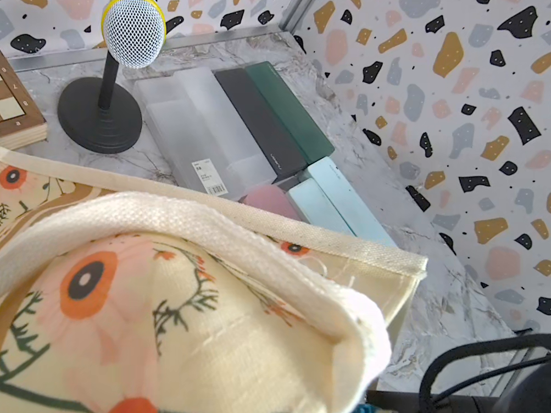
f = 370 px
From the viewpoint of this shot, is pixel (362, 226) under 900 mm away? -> Yes
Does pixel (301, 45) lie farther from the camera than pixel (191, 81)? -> Yes
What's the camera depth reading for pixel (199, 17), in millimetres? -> 683 mm
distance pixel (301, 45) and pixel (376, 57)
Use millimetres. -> 165 mm
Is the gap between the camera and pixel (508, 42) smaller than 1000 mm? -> Yes
